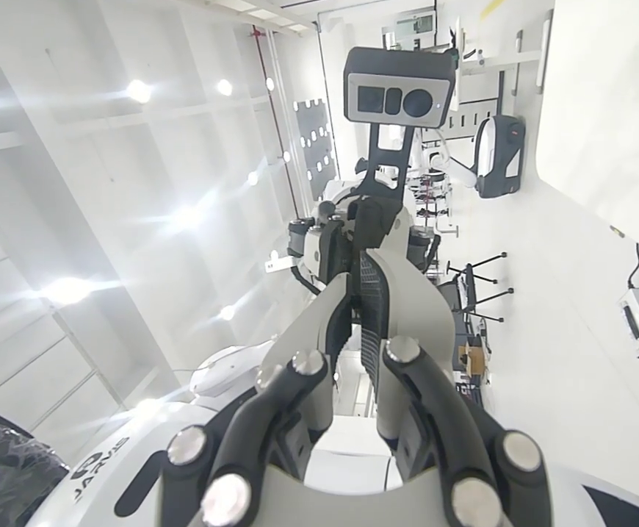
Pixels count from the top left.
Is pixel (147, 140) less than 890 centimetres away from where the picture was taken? Yes.
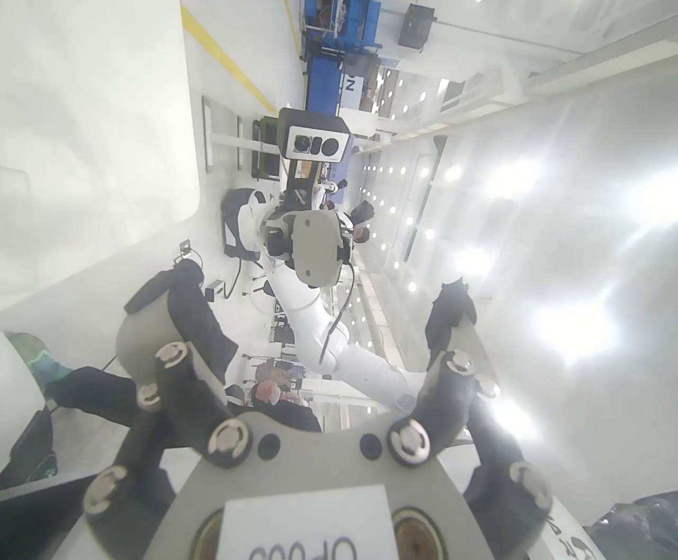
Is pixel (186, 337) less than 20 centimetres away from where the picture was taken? Yes.
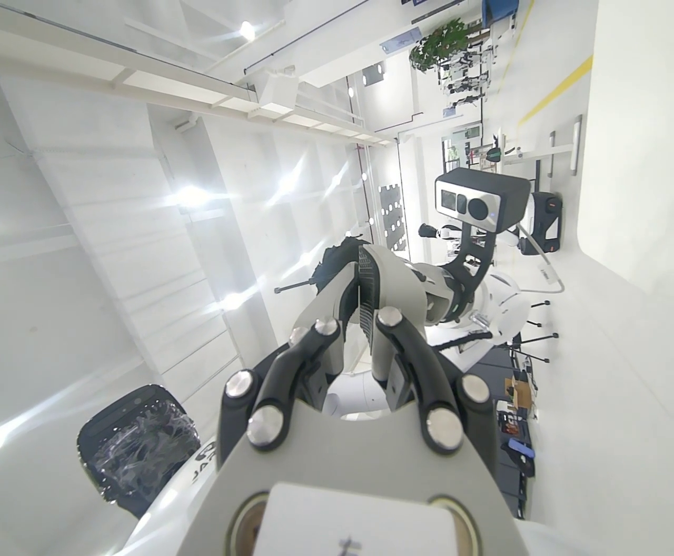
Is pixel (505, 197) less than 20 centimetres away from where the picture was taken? Yes.
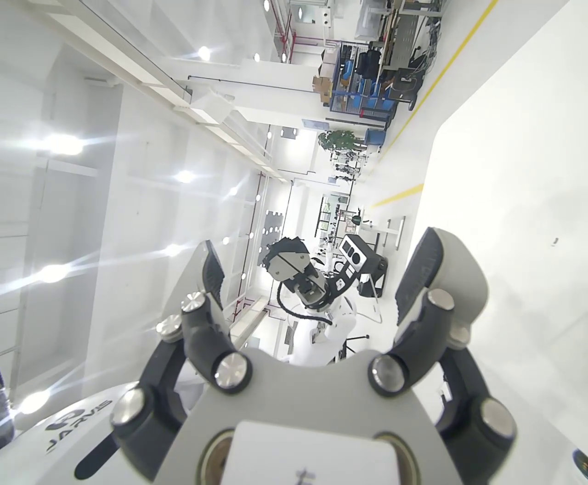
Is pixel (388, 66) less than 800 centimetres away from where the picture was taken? Yes.
